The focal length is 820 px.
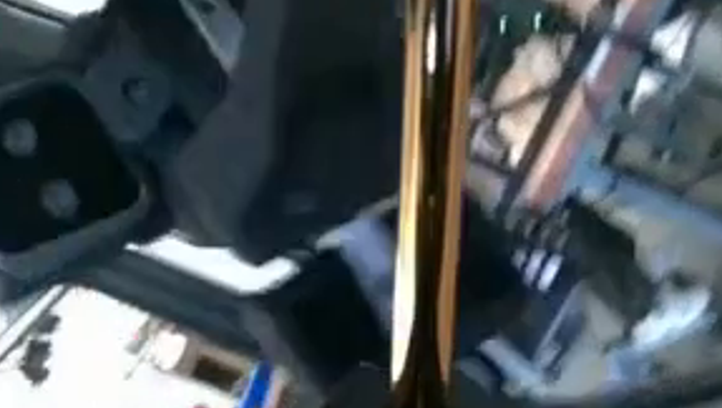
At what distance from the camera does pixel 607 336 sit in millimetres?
2521

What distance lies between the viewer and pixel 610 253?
235.8cm

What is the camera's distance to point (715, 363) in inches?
23.37

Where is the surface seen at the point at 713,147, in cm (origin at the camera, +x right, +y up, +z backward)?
(106.9, 16.8, -253.0)

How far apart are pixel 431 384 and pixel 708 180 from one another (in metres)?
2.554

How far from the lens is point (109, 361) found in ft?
15.466

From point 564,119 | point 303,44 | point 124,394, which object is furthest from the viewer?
point 124,394

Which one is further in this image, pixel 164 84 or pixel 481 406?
pixel 164 84

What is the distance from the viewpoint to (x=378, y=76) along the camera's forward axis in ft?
0.526

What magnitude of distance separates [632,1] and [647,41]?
0.289 feet

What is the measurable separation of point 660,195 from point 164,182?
70.00 inches

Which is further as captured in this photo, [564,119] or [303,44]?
[564,119]

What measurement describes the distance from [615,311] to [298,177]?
2.441 metres

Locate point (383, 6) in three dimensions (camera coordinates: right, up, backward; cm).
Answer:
(0.4, 3.6, -15.3)

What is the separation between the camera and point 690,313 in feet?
7.976

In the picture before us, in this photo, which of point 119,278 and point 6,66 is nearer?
point 6,66

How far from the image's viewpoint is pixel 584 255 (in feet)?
7.210

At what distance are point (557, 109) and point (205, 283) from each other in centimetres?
144.7

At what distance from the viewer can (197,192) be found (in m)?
0.176

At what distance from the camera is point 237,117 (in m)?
0.162

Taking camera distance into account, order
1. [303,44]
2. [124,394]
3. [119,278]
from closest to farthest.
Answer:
[303,44], [119,278], [124,394]

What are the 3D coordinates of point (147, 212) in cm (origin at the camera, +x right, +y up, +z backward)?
(-5.5, -0.2, -20.9)

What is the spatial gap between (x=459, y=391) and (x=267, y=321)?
93mm
